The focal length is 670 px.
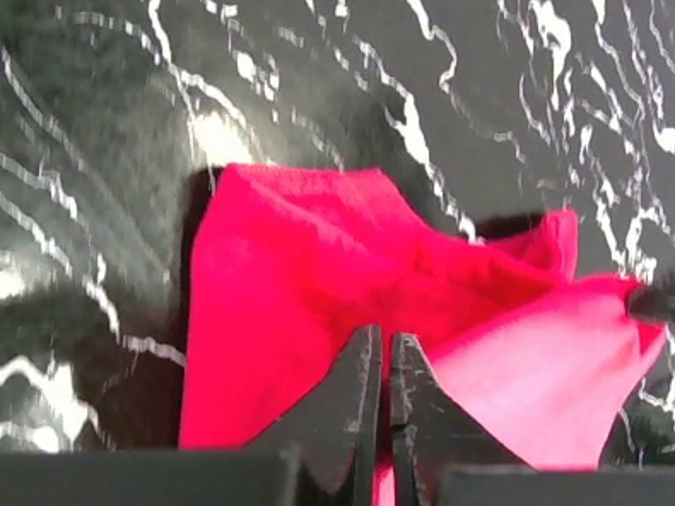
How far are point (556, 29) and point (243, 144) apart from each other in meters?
0.209

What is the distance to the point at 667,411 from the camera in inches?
17.29

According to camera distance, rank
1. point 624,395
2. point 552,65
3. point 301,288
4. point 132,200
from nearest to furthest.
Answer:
point 132,200 < point 301,288 < point 624,395 < point 552,65

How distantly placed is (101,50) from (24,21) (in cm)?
2.2

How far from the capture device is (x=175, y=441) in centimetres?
22.8

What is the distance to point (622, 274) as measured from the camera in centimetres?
40.1

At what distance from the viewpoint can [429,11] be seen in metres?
0.300

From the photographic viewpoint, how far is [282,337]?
0.774 feet

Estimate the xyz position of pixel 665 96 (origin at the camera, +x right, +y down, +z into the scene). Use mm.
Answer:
(223, -106, 434)

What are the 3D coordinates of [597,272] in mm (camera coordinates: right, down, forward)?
(154, 12, 383)

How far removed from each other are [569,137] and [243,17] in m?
0.206

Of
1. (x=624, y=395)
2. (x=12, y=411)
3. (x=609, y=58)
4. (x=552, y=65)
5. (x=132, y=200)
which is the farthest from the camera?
(x=609, y=58)

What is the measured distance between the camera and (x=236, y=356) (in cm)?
22.9

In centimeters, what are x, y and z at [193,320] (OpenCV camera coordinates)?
(-4.7, 2.3, 22.8)

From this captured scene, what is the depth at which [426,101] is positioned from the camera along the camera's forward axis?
0.298 m

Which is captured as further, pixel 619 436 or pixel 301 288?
pixel 619 436

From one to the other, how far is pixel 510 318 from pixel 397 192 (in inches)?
2.85

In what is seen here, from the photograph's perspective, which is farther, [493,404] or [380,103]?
[380,103]

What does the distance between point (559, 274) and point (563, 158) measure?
87 millimetres

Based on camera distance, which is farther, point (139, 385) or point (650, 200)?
point (650, 200)

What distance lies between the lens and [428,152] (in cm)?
29.9

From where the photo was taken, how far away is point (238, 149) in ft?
0.794

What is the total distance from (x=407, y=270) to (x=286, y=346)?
0.063 m
